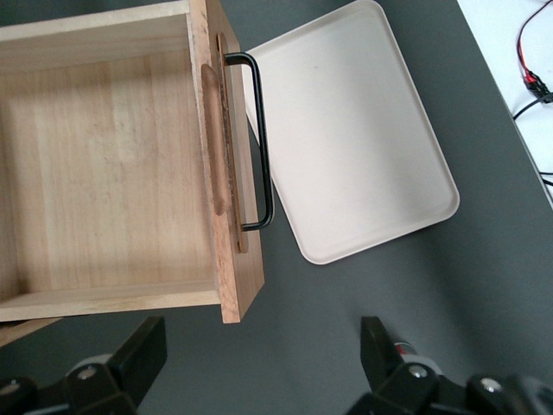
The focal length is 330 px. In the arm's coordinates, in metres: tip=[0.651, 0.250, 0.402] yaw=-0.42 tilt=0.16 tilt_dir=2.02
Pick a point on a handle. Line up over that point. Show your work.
Handle: pixel (240, 58)
Going straight down, the gripper lands at: (307, 232)
Error right in the image: about -0.043 m
Error up in the image: about 0.189 m
Image right, in the arm's axes = (cos(yaw), sin(yaw)) = (cos(-0.42), sin(-0.42)) = (0.913, -0.408)
Image up, in the arm's axes = (-sin(yaw), cos(yaw)) = (0.408, 0.913)
Move = error right * image right + error up * image up = -0.043 * (0.913, -0.408) + 0.189 * (0.408, 0.913) = (0.038, 0.190) m
New position = tip + move = (0.651, 0.250) + (0.038, 0.190) = (0.689, 0.440) m
Distance to move = sqrt(0.038^2 + 0.190^2) = 0.194 m
Lined up already (within 0.02 m)? 0.194 >= 0.02, so no
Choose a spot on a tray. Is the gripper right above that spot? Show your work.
Tray: pixel (361, 176)
Going straight down, the gripper lands at: (307, 232)
Error right in the image: about 0.093 m
Error up in the image: about 0.093 m
Image right, in the arm's axes = (cos(yaw), sin(yaw)) = (cos(-0.42), sin(-0.42)) = (0.913, -0.408)
Image up, in the arm's axes = (-sin(yaw), cos(yaw)) = (0.408, 0.913)
Move = error right * image right + error up * image up = 0.093 * (0.913, -0.408) + 0.093 * (0.408, 0.913) = (0.123, 0.047) m
New position = tip + move = (0.651, 0.250) + (0.123, 0.047) = (0.774, 0.297) m
Distance to move = sqrt(0.123^2 + 0.047^2) = 0.132 m
Lined up (within 0.02 m)? 0.132 >= 0.02, so no
